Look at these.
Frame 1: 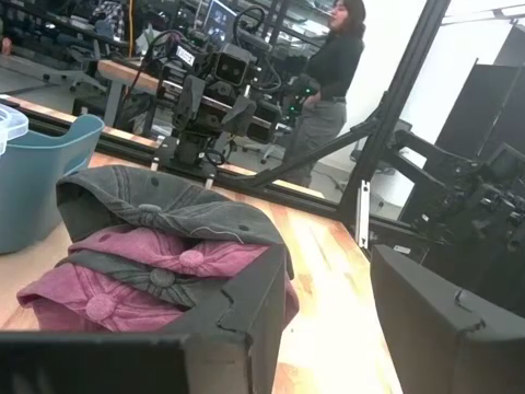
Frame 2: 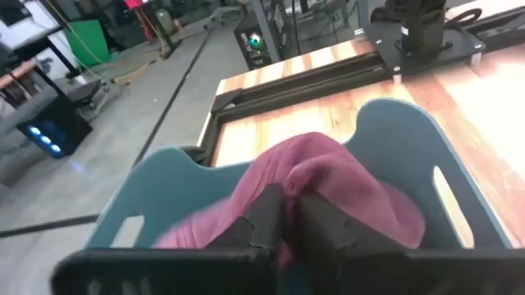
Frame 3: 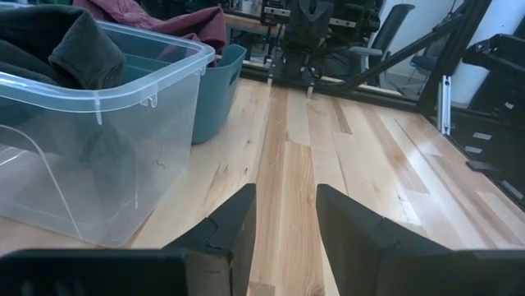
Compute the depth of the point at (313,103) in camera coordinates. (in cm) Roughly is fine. 63
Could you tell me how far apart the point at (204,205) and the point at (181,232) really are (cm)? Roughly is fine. 4
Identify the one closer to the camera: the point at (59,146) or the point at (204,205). point at (59,146)
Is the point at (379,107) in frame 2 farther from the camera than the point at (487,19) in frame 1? No.
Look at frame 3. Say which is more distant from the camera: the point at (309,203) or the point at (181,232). point at (309,203)
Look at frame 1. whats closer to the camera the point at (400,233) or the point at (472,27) point at (400,233)
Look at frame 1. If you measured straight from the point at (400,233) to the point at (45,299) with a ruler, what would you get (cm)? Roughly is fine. 72
